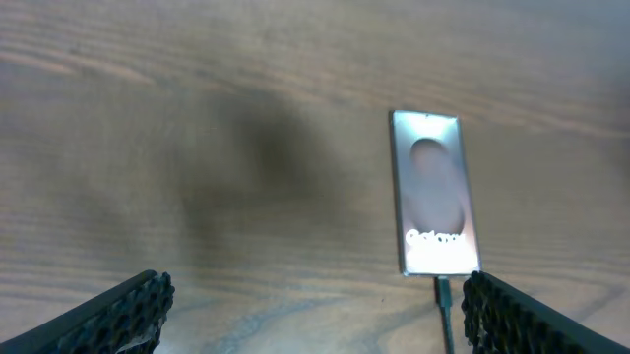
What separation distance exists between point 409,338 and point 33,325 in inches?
10.52

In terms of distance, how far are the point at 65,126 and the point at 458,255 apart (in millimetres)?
346

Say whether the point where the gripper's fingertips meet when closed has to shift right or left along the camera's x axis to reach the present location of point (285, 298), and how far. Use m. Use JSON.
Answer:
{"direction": "left", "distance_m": 0.024}

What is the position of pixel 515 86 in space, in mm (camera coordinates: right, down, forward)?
(245, -114, 394)

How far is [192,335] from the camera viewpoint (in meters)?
0.224

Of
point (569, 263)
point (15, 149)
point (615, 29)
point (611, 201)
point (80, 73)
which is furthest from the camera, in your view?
point (615, 29)

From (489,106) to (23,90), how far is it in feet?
1.475

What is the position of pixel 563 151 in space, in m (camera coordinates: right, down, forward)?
(0.293, -0.031, 0.377)

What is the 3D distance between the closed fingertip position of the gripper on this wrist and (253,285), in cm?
16.5

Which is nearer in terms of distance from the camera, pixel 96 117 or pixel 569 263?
pixel 96 117

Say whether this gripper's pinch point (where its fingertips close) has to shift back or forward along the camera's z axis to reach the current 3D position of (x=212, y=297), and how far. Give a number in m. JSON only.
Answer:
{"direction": "forward", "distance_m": 0.140}

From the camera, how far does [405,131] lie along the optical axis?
1.048 ft

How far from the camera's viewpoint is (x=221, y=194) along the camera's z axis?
0.262 meters

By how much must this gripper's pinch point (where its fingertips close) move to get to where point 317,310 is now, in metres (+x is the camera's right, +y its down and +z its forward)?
(0.001, 0.070, 0.155)

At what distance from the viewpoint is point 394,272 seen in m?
0.276

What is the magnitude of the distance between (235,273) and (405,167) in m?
0.179

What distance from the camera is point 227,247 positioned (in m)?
0.249

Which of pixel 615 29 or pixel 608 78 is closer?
pixel 608 78

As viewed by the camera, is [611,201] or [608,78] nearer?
[611,201]

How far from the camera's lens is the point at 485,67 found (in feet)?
1.287

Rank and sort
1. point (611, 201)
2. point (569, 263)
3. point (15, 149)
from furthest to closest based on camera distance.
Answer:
point (611, 201), point (569, 263), point (15, 149)

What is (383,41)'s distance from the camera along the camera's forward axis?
0.363m

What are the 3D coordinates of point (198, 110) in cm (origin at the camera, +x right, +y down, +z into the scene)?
(-10.5, -5.9, 28.0)

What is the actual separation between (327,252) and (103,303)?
206 millimetres

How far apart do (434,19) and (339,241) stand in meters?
0.310

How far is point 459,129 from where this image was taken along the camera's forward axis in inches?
13.17

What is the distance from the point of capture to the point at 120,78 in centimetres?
27.2
